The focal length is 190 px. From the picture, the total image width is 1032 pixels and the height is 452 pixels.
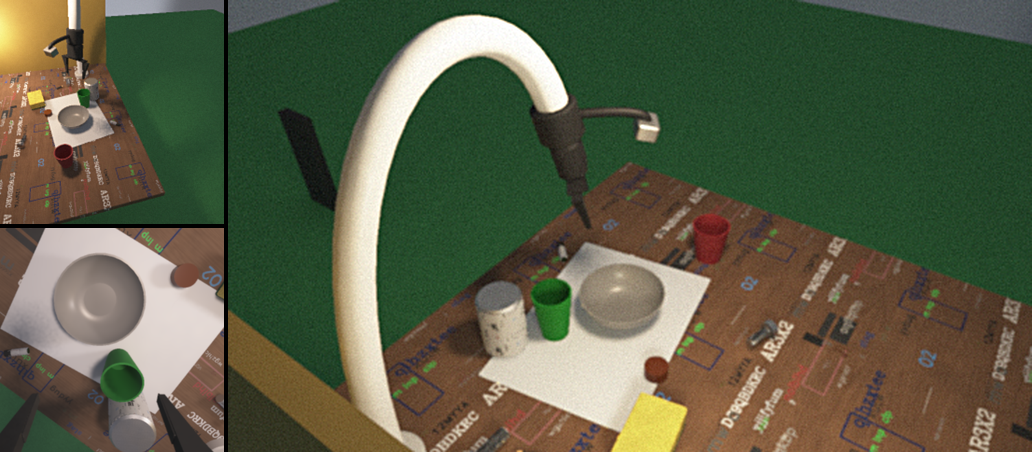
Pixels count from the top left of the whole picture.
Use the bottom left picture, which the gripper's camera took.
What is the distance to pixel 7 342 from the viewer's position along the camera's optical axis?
14.68 inches

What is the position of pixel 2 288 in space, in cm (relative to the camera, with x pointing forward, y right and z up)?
(34.2, -21.1, 9.9)

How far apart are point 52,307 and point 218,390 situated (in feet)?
1.227

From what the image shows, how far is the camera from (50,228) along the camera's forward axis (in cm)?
31.4

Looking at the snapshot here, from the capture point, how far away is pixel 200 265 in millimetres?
344

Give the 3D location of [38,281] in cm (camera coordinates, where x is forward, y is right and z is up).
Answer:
(33.9, -13.9, 11.0)

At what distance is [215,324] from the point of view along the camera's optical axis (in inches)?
14.77

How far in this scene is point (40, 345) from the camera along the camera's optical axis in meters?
0.376

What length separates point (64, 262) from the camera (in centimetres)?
33.2

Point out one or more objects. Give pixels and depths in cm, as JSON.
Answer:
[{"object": "bowl", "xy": [100, 299], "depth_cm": 34.9}, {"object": "can", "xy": [130, 425], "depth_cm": 30.3}, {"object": "cylinder", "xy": [184, 275], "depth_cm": 32.7}, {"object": "battery", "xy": [16, 351], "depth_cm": 36.5}, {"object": "cup", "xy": [121, 377], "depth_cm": 36.8}]

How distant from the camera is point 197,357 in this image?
393 millimetres

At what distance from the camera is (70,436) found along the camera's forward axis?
1.441 meters
